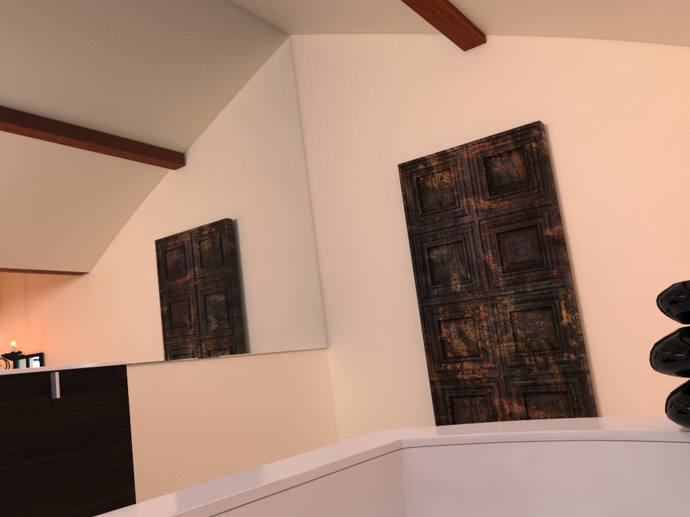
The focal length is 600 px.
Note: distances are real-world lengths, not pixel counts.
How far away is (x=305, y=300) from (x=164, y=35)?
130 cm

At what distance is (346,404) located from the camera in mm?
2863

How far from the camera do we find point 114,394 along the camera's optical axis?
1578 millimetres

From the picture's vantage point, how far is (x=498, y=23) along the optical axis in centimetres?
238

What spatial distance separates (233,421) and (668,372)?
6.09ft

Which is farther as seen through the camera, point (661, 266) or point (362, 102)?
point (362, 102)

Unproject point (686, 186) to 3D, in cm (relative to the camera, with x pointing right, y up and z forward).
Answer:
(117, 33, 205)

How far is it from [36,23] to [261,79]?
112 cm

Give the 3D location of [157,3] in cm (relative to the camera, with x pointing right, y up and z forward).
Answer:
(-78, 116, 249)

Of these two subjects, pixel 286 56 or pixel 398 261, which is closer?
pixel 398 261

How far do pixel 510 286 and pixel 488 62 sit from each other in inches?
38.0

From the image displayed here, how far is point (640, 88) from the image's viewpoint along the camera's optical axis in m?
2.17

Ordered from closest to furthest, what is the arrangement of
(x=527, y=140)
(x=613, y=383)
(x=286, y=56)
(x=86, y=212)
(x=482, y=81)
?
1. (x=86, y=212)
2. (x=613, y=383)
3. (x=527, y=140)
4. (x=482, y=81)
5. (x=286, y=56)

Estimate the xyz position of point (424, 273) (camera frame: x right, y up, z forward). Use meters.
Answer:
(0.34, 0.04, 2.57)

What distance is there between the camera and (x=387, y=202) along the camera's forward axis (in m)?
2.77

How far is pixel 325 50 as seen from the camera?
10.1ft

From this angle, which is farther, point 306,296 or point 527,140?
point 306,296

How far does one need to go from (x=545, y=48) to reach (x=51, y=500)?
2305 mm

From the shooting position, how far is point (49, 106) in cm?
199

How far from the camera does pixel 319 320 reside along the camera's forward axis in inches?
114

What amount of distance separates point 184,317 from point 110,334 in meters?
0.32

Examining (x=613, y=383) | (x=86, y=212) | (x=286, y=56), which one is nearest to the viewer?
(x=86, y=212)

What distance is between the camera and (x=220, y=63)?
2.71 metres
